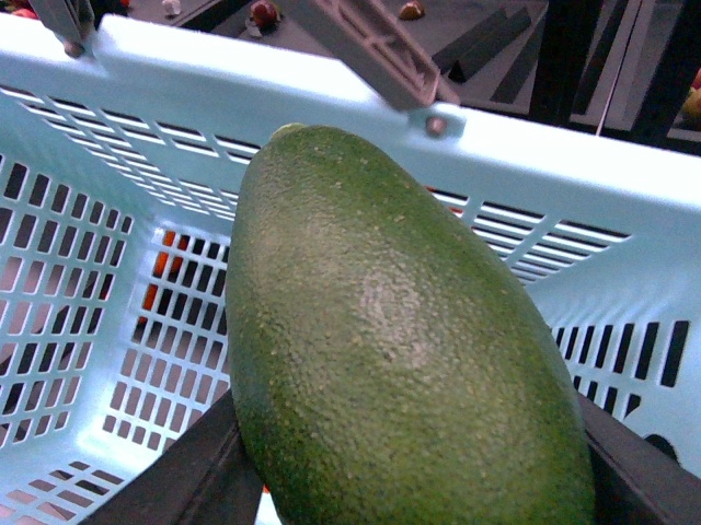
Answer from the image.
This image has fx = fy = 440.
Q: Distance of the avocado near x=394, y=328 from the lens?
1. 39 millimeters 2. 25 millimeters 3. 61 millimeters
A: 3
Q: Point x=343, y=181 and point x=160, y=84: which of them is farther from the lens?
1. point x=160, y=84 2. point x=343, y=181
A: 1
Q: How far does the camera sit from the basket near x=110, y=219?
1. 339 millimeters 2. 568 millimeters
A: 1
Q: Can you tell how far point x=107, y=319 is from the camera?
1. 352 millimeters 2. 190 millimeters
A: 1
